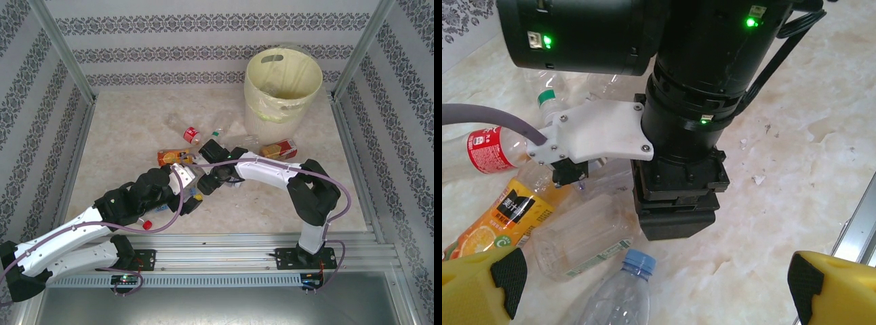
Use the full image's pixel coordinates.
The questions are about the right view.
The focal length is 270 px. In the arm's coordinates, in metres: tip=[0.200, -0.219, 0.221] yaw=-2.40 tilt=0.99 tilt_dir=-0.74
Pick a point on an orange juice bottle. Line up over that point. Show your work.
Orange juice bottle: at (503, 216)
Where the gripper would land: (682, 301)
Offset right in the image: about -0.187 m
Offset up in the image: about 0.076 m
Image right, in the arm's axes = (cos(yaw), sin(yaw)) = (cos(-2.40), sin(-2.40)) = (-0.737, -0.675)
Image up, in the arm's axes = (-sin(yaw), cos(yaw)) = (0.675, -0.737)
Move = offset right * image right + offset up * image up = -0.187 * (-0.737, -0.675) + 0.076 * (0.675, -0.737) = (0.189, 0.070) m
New position = tip + move = (0.200, -0.219) + (0.189, 0.070) = (0.389, -0.149) m
Length of the move = sqrt(0.189^2 + 0.070^2) = 0.202 m
Lined up already (within 0.02 m)? 0.202 >= 0.02, so no
